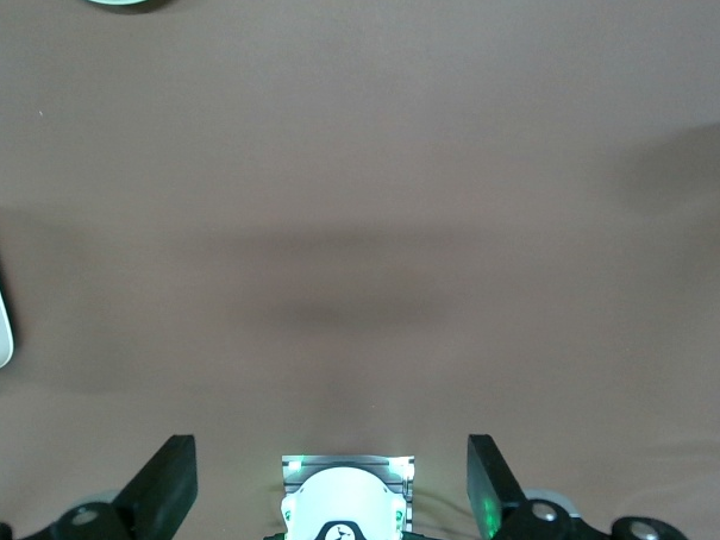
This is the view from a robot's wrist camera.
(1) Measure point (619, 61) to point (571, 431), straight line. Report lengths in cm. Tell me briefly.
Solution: The distance from point (619, 61) to point (571, 431) is 49.0 cm.
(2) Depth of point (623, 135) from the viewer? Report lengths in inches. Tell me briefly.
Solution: The distance from the camera to point (623, 135) is 20.6 in.
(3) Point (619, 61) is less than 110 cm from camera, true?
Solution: yes
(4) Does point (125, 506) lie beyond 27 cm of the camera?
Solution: no
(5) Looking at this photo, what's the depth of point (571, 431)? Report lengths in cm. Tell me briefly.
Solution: From the viewpoint of this photo, point (571, 431) is 66.1 cm away.
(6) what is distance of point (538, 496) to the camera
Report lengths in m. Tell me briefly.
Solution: In camera coordinates, point (538, 496) has a depth of 0.701 m.
